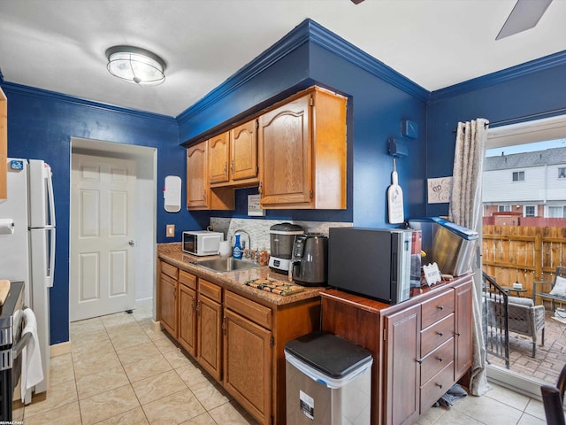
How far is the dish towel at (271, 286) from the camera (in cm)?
185.5
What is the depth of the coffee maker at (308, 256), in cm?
190.8
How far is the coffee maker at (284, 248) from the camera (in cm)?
225.6
